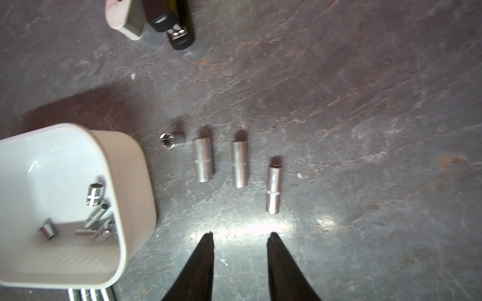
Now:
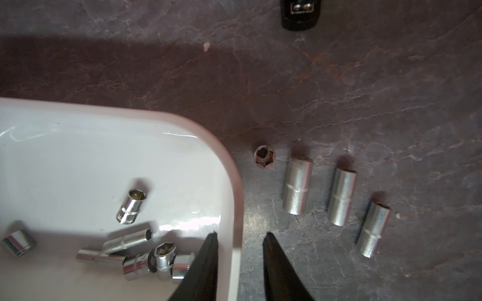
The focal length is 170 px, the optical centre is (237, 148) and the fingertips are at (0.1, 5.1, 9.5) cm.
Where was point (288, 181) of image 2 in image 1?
[195, 157]
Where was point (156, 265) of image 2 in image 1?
[112, 227]
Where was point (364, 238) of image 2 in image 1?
[269, 198]
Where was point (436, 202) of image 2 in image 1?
[332, 157]
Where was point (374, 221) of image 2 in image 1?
[271, 181]
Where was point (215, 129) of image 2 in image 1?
[147, 130]
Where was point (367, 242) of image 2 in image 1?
[270, 201]
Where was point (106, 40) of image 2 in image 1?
[82, 88]
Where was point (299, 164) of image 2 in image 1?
[196, 142]
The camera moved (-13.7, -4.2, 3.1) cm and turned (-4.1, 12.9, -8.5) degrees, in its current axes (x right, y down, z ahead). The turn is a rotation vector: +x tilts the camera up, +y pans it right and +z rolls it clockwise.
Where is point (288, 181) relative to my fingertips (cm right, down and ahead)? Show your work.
Match in image 1: (195, 157)
Lens distortion: small
Without the rotation = (195, 157) rotated by (4.1, -12.9, 8.5) degrees = (151, 135)
Disparity in x = 151 − 288 = -137 px
Pixels from centre = 151 − 237 = -86 px
Depth = (focal length × move right − pixels from centre × move ahead) ÷ disparity = (170 × (-13.7) − (-86) × 3.1) ÷ (-137) = (-2329 − (-266.6)) ÷ (-137) = -2062.4 ÷ (-137) = 15.1 cm
Right of the camera = (x − centre x) × depth ÷ focal length = (288 − 237) × 15.1 ÷ 170 = 4.5 cm
Down from the camera = (y − centre y) × depth ÷ focal length = (181 − 148) × 15.1 ÷ 170 = 2.9 cm
Offset = (right, down, depth) − fingertips = (4.5, 2.9, 15.1) − (0.1, 5.1, 9.5) = (4.4, -2.2, 5.6) cm
Would closing now pinch that exact spot? no
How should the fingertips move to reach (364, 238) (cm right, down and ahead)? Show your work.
Match in image 1: (269, 198)
Lens distortion: small
Without the rotation = (269, 198) rotated by (4.1, -12.9, 8.5) degrees = (224, 186)
Disparity in x = 224 − 364 = -140 px
Pixels from centre = 224 − 237 = -13 px
Depth = (focal length × move right − pixels from centre × move ahead) ÷ disparity = (170 × (-13.7) − (-13) × 3.1) ÷ (-140) = (-2329 − (-40.3)) ÷ (-140) = -2288.7 ÷ (-140) = 16.3 cm
Right of the camera ≈ 12.2 cm
Down from the camera ≈ 8.2 cm
Offset = (right, down, depth) − fingertips = (12.2, 8.2, 16.3) − (0.1, 5.1, 9.5) = (12.1, 3.1, 6.8) cm
Would closing now pinch that exact spot? no
